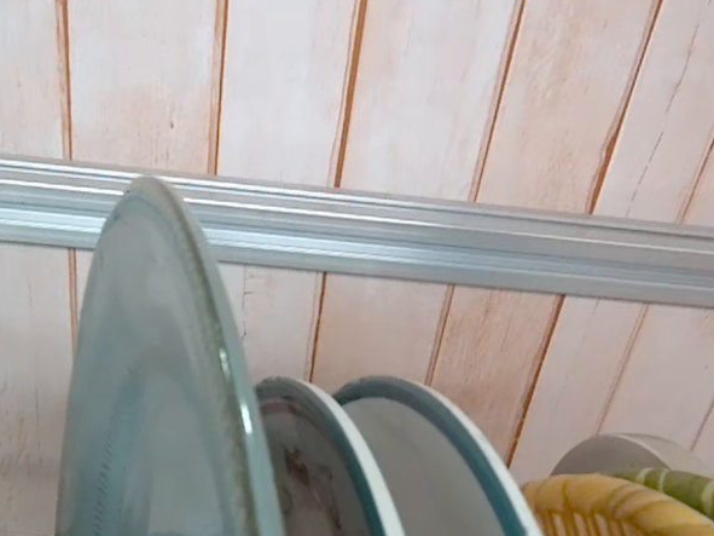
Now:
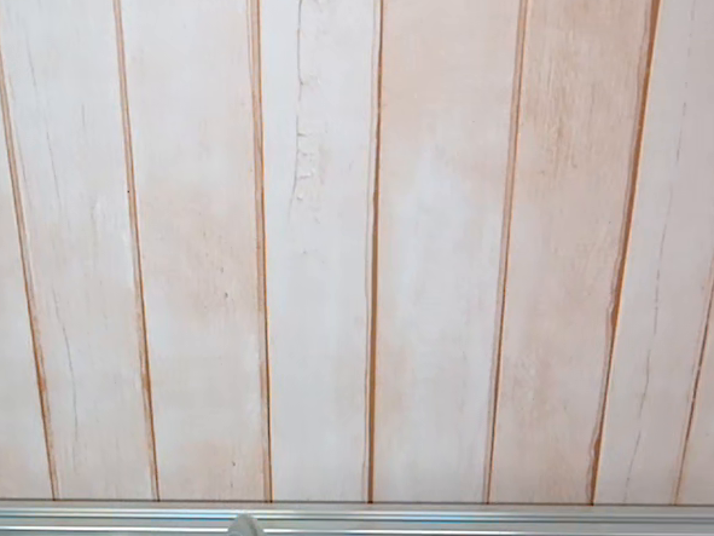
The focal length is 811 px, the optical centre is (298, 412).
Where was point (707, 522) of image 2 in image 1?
[712, 248]
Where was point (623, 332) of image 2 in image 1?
out of view
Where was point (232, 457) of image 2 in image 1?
[170, 116]
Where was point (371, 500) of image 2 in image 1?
[337, 187]
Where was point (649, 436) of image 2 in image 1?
[672, 138]
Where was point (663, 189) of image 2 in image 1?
out of view
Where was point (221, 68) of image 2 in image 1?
out of view
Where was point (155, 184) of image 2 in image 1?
out of view
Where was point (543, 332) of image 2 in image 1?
out of view
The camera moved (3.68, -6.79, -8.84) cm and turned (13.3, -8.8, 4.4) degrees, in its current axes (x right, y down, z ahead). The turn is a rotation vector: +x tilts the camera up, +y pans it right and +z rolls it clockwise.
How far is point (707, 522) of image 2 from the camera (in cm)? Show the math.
Same point in image 1: (712, 248)
Lens distortion: small, but non-square pixels can throw off triangulation
Estimated depth ≈ 50.9 cm
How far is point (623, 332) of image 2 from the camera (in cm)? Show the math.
Same point in image 1: out of view, so can't triangulate
Estimated depth ≈ 48.1 cm
